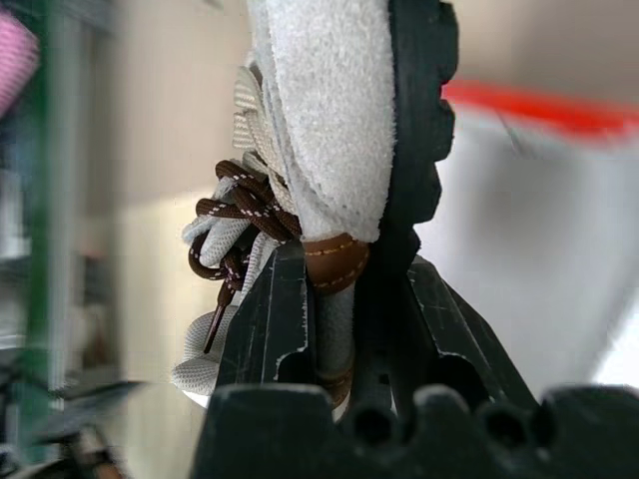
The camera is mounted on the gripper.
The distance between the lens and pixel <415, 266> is 8 cm.
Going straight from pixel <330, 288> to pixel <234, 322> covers 2 cm.
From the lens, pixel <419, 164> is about 6 cm away.
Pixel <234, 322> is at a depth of 7 cm.
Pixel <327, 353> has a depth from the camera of 7 cm.
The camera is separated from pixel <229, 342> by 6 cm.
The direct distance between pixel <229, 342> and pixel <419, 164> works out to 4 cm.
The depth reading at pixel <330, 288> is 7 cm.
